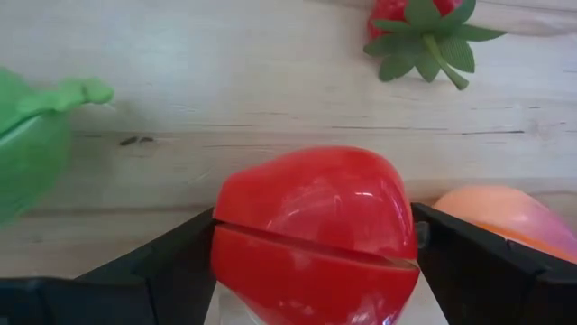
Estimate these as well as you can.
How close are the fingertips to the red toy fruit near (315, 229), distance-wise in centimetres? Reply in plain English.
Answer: Around 3.5cm, I'd say.
